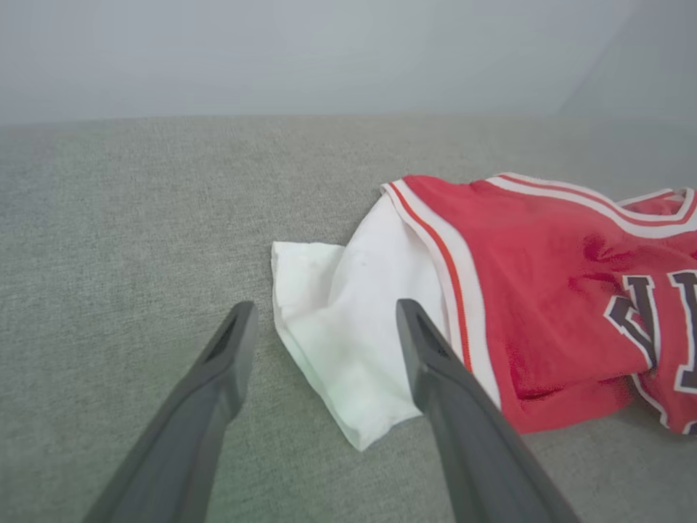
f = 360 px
Report the point-to-point distance between point x=7, y=488 and point x=518, y=109. Measure in centimetres. -> It's about 73.7 centimetres.
In terms of depth, which comes first from the camera: point x=275, y=219 or point x=345, y=337? -> Pretty sure it's point x=345, y=337.
Measure the straight-line distance from point x=345, y=337 to point x=16, y=255. Measure in centimetres. -> Roughly 16.2 centimetres.
what is the distance from camera to point x=518, y=109 minus the distance to point x=16, y=255
Measure in centimetres. -> That's about 46.1 centimetres.
Distance from point x=275, y=219 to point x=663, y=224 (centimetres)? -> It's about 24.5 centimetres.
Is point x=663, y=224 nearer to the point the photo was taken from than point x=421, y=280? (Y/N) -> N.
How far into the scene is point x=7, y=488, counting from the camera (centimetres)? -> Roughly 10.9 centimetres.
